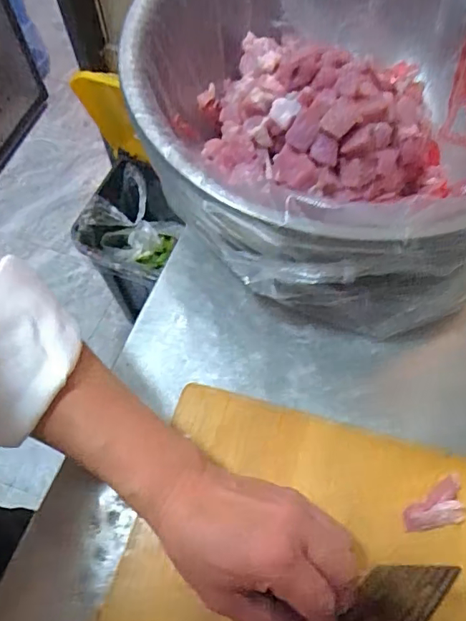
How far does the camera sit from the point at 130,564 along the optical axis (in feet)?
1.013

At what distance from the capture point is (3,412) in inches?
10.58

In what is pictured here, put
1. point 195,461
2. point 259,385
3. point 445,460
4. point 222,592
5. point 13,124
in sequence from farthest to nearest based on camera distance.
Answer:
point 13,124 > point 259,385 > point 445,460 > point 195,461 > point 222,592

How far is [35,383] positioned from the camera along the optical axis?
0.874 feet

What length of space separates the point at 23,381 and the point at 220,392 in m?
0.143

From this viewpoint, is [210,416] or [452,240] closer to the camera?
[452,240]

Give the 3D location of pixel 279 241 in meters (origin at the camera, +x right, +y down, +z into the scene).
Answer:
(0.032, -0.044, 0.327)

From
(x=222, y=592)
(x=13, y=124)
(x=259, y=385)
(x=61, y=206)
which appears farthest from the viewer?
(x=13, y=124)

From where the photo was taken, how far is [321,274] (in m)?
0.343

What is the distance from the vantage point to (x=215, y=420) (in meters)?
0.353

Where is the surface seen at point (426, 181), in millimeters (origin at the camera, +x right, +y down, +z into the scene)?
(172, -113, 432)

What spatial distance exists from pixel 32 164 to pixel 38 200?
0.148 metres

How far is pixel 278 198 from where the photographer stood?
0.318 meters

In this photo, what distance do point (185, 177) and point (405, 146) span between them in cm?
20.3

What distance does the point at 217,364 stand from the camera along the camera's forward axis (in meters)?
0.400

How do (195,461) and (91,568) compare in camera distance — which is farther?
(91,568)

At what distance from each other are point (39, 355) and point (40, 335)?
0.041ft

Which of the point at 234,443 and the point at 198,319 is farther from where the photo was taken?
the point at 198,319

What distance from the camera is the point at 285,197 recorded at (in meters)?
0.315

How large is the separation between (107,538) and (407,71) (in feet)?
1.560

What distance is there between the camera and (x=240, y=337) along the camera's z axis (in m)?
0.411

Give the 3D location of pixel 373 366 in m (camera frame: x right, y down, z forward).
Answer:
(0.115, 0.047, 0.388)

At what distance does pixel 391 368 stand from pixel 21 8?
5.193ft
